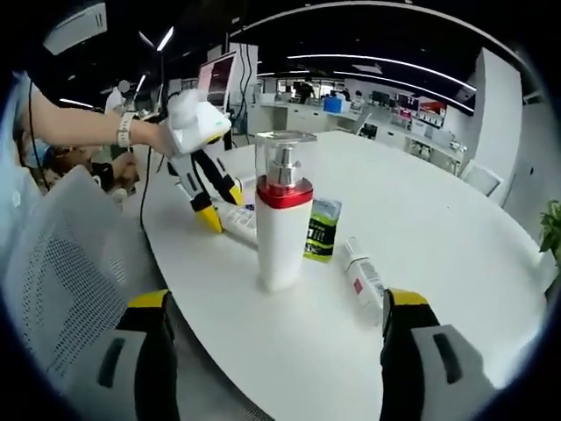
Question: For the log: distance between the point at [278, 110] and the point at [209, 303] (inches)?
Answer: 152.5

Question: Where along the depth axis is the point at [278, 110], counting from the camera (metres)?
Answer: 3.400

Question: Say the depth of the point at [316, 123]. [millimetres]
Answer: 2498

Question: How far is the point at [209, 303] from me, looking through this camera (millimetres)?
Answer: 180

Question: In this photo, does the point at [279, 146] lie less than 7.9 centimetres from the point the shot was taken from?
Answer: No.

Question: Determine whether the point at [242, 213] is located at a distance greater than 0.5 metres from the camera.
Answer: No.

